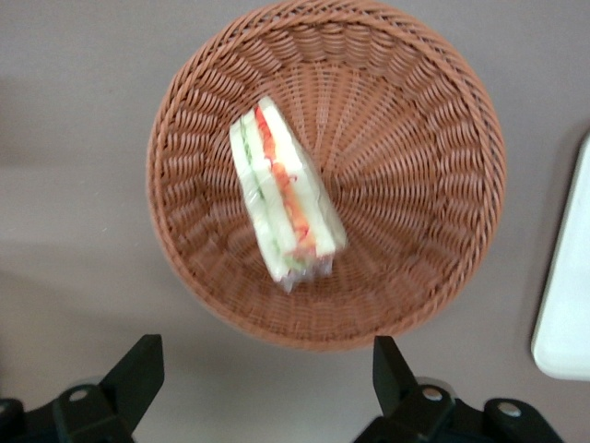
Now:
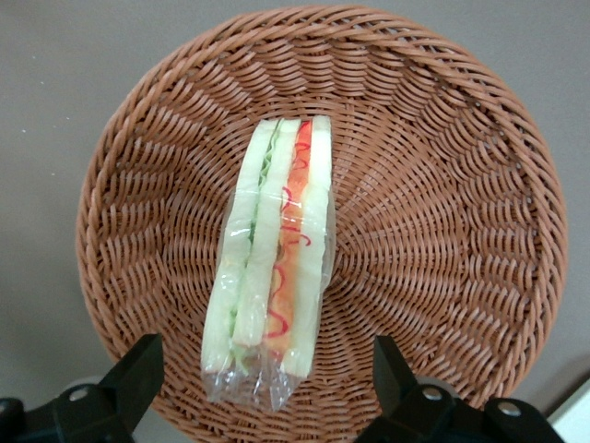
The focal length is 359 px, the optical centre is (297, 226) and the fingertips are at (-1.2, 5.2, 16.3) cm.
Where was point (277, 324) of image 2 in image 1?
[301, 232]
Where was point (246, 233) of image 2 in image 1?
[257, 196]
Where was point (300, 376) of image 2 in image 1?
[330, 252]
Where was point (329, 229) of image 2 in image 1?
[304, 163]
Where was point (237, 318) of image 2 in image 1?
[278, 243]
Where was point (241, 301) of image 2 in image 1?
[276, 232]
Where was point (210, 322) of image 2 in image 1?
[265, 253]
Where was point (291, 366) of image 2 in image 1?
[323, 250]
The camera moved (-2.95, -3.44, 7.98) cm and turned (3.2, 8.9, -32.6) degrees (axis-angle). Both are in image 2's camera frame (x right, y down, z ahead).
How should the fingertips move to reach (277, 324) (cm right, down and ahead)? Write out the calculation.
Same point in image 1: (301, 232)
Lens distortion: small
Corrected for the turn = (301, 232) rotated by (-3.2, -8.9, 32.6) degrees = (238, 237)
Shift in y = 237 - 324 = -87 px
Pixels from centre = 237 - 226 = 11 px
Depth = (focal length · move down - pixels from centre · move ahead) / shift = (359 · (-3.44) - 11 · 7.98) / (-87) = (-1234.96 - 87.78) / (-87) = -1322.74 / (-87) = 15.2 cm
Right of the camera = (x - centre x) · depth / focal length = (277 - 297) · 15.2 / 359 = -0.8 cm
Down from the camera = (y - centre y) · depth / focal length = (324 - 226) · 15.2 / 359 = 4.1 cm
From the fingertips = (right, down, depth) - fingertips = (-0.8, 4.1, 15.2) - (-1.2, 5.2, 16.3) = (0.4, -1.1, -1.1) cm
Would closing now pinch that exact spot? maybe
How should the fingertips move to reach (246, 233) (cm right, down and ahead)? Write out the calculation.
Same point in image 1: (257, 196)
Lens distortion: small
Corrected for the turn = (257, 196) rotated by (-3.2, -8.9, 32.6) degrees = (220, 182)
Shift in y = 182 - 233 = -51 px
Pixels from centre = 182 - 226 = -44 px
Depth = (focal length · move down - pixels from centre · move ahead) / shift = (359 · (-3.44) - (-44) · 7.98) / (-51) = (-1234.96 - (-351.12)) / (-51) = -883.84 / (-51) = 17.3 cm
Right of the camera = (x - centre x) · depth / focal length = (246 - 297) · 17.3 / 359 = -2.5 cm
Down from the camera = (y - centre y) · depth / focal length = (233 - 226) · 17.3 / 359 = 0.3 cm
From the fingertips = (right, down, depth) - fingertips = (-2.5, 0.3, 17.3) - (-1.2, 5.2, 16.3) = (-1.3, -4.9, 1.0) cm
Would closing now pinch that exact spot? no
